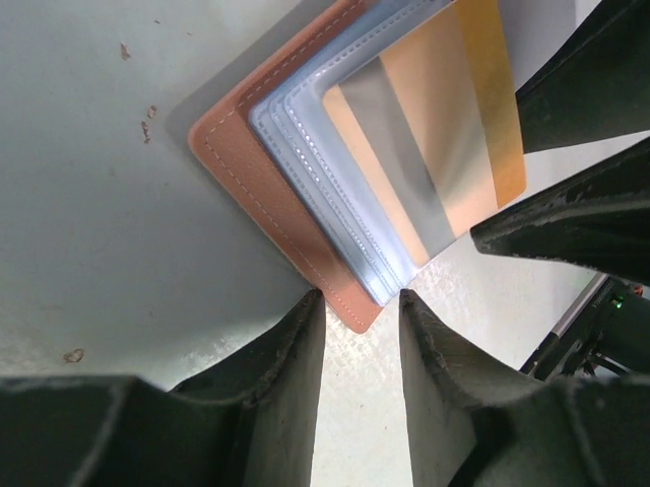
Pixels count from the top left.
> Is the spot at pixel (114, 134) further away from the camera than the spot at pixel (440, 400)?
Yes
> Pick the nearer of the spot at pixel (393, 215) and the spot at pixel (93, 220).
spot at pixel (93, 220)
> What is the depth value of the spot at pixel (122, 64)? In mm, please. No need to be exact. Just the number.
92
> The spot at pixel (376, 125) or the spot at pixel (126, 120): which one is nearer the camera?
spot at pixel (126, 120)
